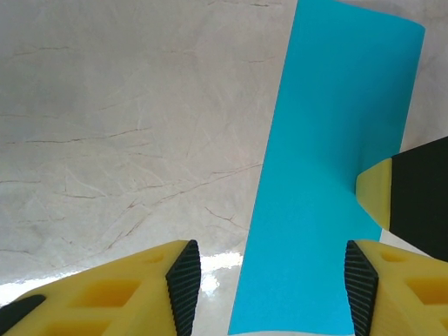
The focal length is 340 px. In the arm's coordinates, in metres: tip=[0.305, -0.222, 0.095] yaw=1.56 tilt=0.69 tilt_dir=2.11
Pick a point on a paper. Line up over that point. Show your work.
Paper: at (334, 144)
Spot straight below the gripper: (173, 190)
Error right in the picture ≈ 0.097 m
Error up in the picture ≈ 0.012 m
Picture right, in the arm's axes = (cos(yaw), sin(yaw)) = (cos(1.56), sin(1.56)) = (0.011, 1.000)
Picture up, in the arm's axes = (-sin(yaw), cos(yaw)) = (-1.000, 0.011)
Move = error right × picture right + error up × picture up = 0.097 × (0.011, 1.000) + 0.012 × (-1.000, 0.011) = (-0.011, 0.097) m
Goal = tip + move = (0.305, -0.222) + (-0.011, 0.097) = (0.294, -0.125) m
Distance to move = √((-0.011)² + 0.097²) = 0.098 m
Lined up already (within 0.02 m)? 0.098 ≥ 0.02, so no
